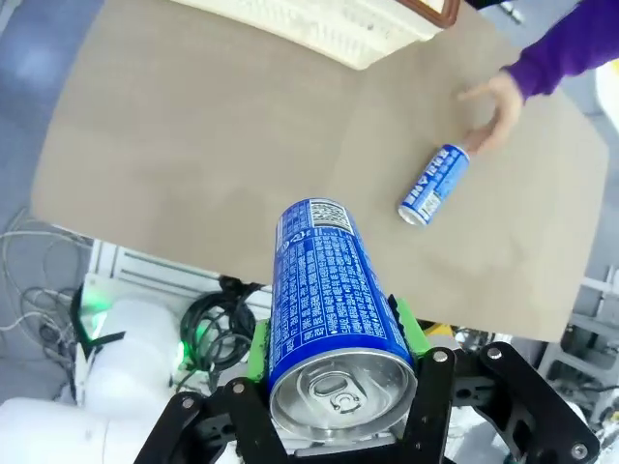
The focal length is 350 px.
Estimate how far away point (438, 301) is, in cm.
58.6
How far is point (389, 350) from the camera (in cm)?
9.8
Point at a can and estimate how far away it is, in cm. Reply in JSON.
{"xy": [342, 382], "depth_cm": 10.6}
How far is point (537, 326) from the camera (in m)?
0.711
